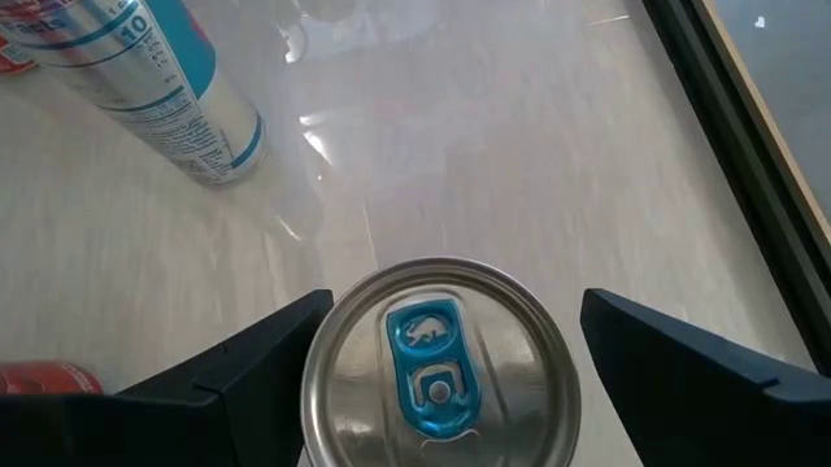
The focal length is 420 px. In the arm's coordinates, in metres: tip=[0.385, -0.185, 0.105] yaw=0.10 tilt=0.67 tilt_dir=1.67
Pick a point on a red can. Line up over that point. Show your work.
Red can: at (30, 376)
Spot straight below the gripper: (464, 305)
Offset right in the image ≈ -0.172 m
Offset up in the image ≈ -0.019 m
Image right, in the arm's axes = (cos(yaw), sin(yaw)) = (cos(0.10), sin(0.10)) = (0.995, 0.100)
Image up, in the arm's axes = (-sin(yaw), cos(yaw)) = (-0.100, 0.995)
Move = offset right × image right + offset up × image up = -0.172 × (0.995, 0.100) + (-0.019) × (-0.100, 0.995) = (-0.169, -0.036) m
New position = tip + move = (0.385, -0.185) + (-0.169, -0.036) = (0.216, -0.221) m
Length of the move = √((-0.169)² + (-0.036)²) = 0.173 m
Lined up before moving (within 0.02 m)? 0.173 ≥ 0.02, so no
